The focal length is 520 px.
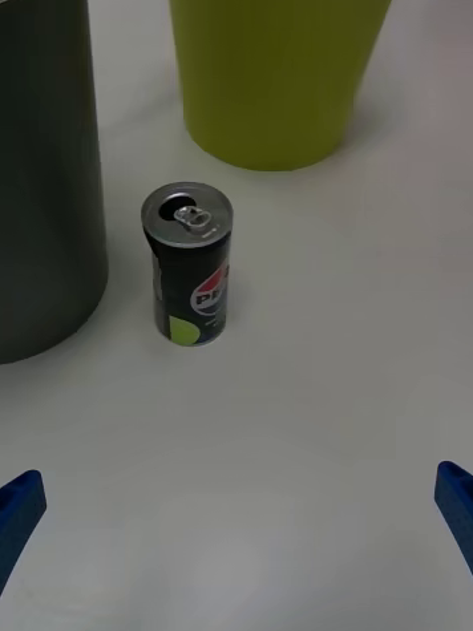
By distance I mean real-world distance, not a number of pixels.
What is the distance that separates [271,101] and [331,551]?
334 millimetres

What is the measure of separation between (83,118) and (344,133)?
1.023ft

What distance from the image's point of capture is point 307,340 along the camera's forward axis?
378 mm

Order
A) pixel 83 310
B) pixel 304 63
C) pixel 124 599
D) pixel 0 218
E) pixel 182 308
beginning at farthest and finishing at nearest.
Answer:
pixel 304 63
pixel 83 310
pixel 182 308
pixel 124 599
pixel 0 218

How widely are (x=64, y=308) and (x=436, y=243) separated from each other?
30.3 centimetres

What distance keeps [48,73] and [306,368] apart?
0.772ft

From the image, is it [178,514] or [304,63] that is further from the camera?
[304,63]

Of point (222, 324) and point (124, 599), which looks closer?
point (124, 599)

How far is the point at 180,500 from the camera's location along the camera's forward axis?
1.011 ft

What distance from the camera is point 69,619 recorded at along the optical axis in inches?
10.63

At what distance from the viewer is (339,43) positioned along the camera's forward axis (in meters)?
0.388

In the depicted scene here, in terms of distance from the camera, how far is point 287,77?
403 mm

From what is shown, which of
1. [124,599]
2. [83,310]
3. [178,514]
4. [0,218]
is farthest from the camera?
[83,310]

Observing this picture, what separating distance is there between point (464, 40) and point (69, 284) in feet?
1.923

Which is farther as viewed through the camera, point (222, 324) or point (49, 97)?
point (222, 324)

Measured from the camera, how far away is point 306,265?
420mm

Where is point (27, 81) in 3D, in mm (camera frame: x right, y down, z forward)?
(-85, -96, 217)

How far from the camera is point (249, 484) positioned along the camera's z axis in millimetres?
315

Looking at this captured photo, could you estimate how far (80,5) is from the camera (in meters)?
0.234

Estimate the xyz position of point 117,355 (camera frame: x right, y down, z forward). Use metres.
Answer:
(-0.082, 0.028, 0.363)

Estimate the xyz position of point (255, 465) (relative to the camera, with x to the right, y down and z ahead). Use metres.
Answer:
(0.012, 0.094, 0.322)

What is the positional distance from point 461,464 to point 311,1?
0.320 metres

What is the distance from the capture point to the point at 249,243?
16.96 inches
